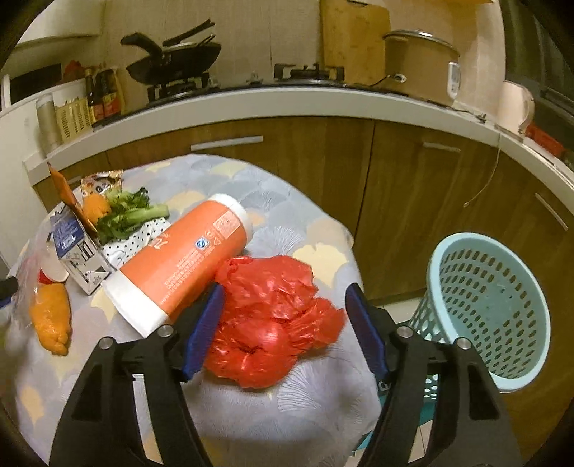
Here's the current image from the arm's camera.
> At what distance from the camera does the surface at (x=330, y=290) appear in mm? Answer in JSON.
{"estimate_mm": 166}
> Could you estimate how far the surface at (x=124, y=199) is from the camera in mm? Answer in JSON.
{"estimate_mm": 231}
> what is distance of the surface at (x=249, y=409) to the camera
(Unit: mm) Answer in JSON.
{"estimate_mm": 99}
